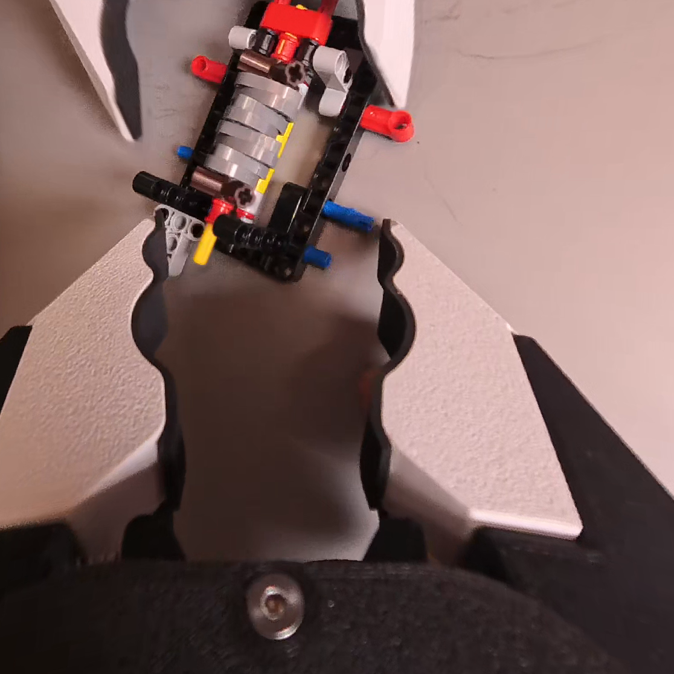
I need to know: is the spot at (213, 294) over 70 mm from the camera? yes
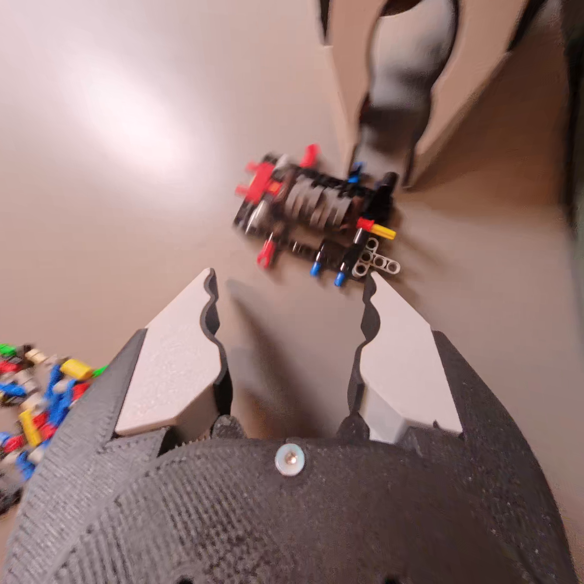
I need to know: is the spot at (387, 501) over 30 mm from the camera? yes
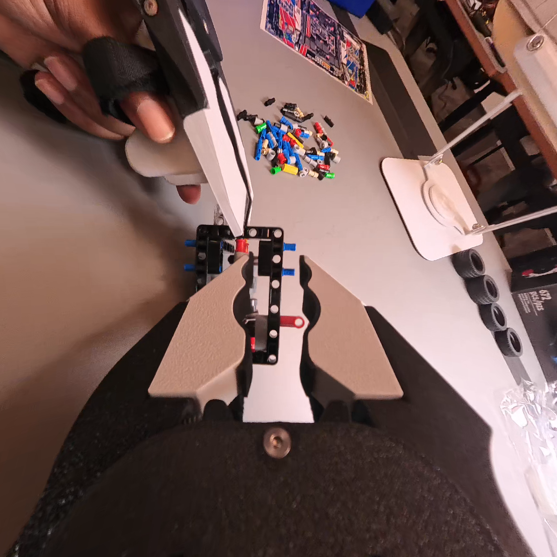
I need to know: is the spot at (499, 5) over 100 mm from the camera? yes
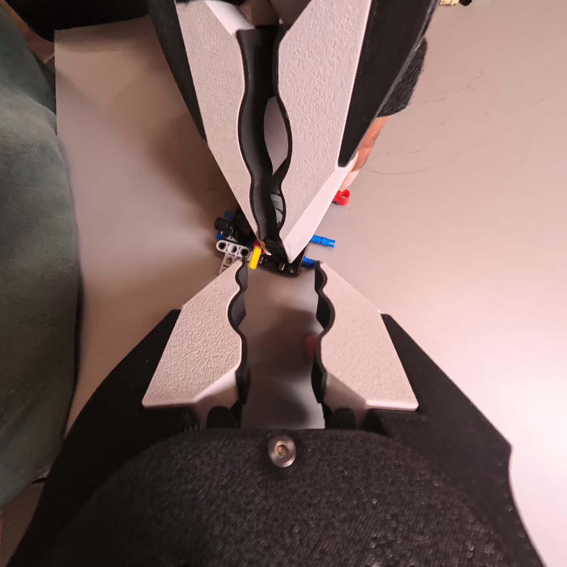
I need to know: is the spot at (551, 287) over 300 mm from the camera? no
